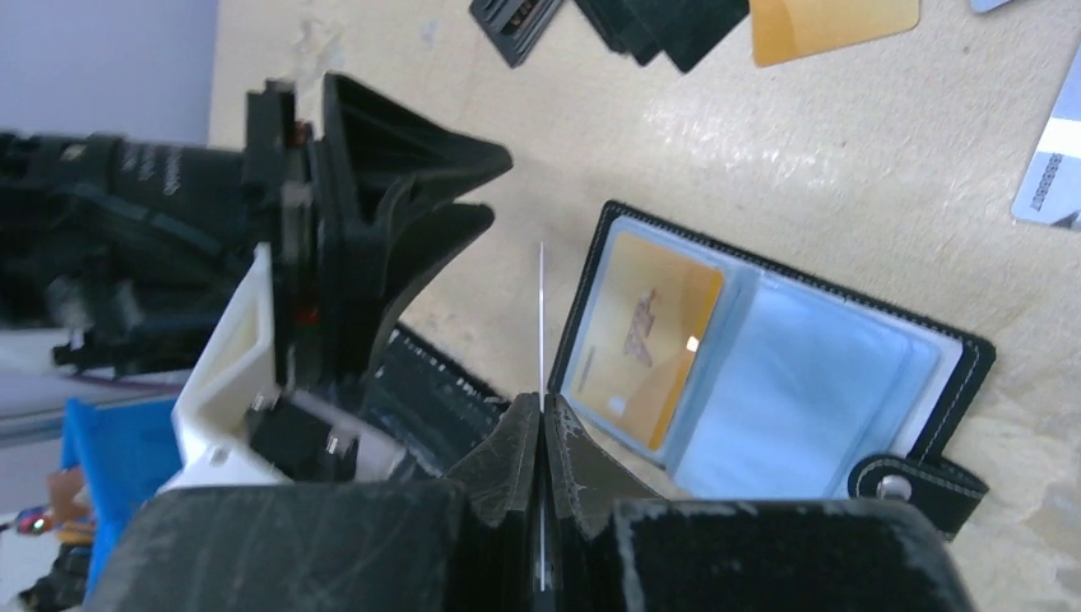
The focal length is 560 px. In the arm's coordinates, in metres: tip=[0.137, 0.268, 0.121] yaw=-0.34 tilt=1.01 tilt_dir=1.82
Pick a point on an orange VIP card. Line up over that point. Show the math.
Orange VIP card: at (658, 287)
Spot straight below the gripper: (711, 372)
Error right in the image ≈ -0.024 m
Error up in the image ≈ 0.035 m
Image right, in the arm's axes = (cos(yaw), sin(yaw)) = (cos(-0.34), sin(-0.34)) = (0.943, -0.333)
Image up, in the arm's axes = (-sin(yaw), cos(yaw)) = (0.333, 0.943)
Move = error right * image right + error up * image up = -0.024 * (0.943, -0.333) + 0.035 * (0.333, 0.943) = (-0.011, 0.041) m
Target = tip + move = (0.137, 0.268) + (-0.011, 0.041) = (0.126, 0.309) m
Distance to move = sqrt((-0.011)^2 + 0.041^2) = 0.042 m
Lined up already (within 0.02 m)? 0.042 >= 0.02, so no
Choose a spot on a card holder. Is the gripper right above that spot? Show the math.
Card holder: at (760, 376)
Spot straight below the gripper: (711, 372)
Error right in the image ≈ 0.019 m
Error up in the image ≈ 0.000 m
Image right, in the arm's axes = (cos(yaw), sin(yaw)) = (cos(-0.34), sin(-0.34)) = (0.943, -0.333)
Image up, in the arm's axes = (-sin(yaw), cos(yaw)) = (0.333, 0.943)
Move = error right * image right + error up * image up = 0.019 * (0.943, -0.333) + 0.000 * (0.333, 0.943) = (0.018, -0.006) m
Target = tip + move = (0.137, 0.268) + (0.018, -0.006) = (0.155, 0.262) m
Distance to move = sqrt(0.018^2 + (-0.006)^2) = 0.019 m
Lined up (within 0.02 m)? 0.019 < 0.02, so yes
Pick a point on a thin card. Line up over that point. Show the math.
Thin card: at (801, 28)
Spot straight below the gripper: (711, 372)
Error right in the image ≈ 0.032 m
Error up in the image ≈ 0.129 m
Image right, in the arm's axes = (cos(yaw), sin(yaw)) = (cos(-0.34), sin(-0.34)) = (0.943, -0.333)
Image up, in the arm's axes = (-sin(yaw), cos(yaw)) = (0.333, 0.943)
Move = error right * image right + error up * image up = 0.032 * (0.943, -0.333) + 0.129 * (0.333, 0.943) = (0.073, 0.111) m
Target = tip + move = (0.137, 0.268) + (0.073, 0.111) = (0.210, 0.379) m
Distance to move = sqrt(0.073^2 + 0.111^2) = 0.133 m
Lined up already (within 0.02 m)? 0.133 >= 0.02, so no
